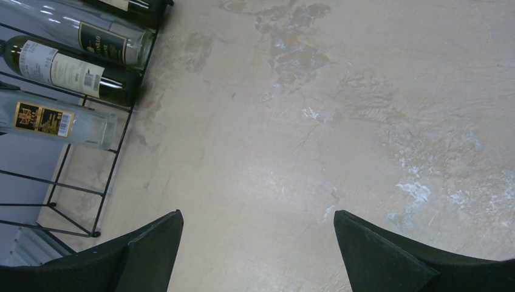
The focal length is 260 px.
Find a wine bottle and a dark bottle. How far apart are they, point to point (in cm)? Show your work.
Wine bottle: at (44, 62), depth: about 45.0 cm
Dark bottle: at (140, 11), depth: about 51.0 cm
Difference across the image: about 18.3 cm
Depth difference = 51.0 - 45.0 = 6.0 cm
Distance = sqrt(difference across the image^2 + depth difference^2) = sqrt(18.3^2 + 6.0^2) = 19.3 cm
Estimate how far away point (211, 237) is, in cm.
39.8
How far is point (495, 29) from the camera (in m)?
0.29
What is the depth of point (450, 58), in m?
0.30
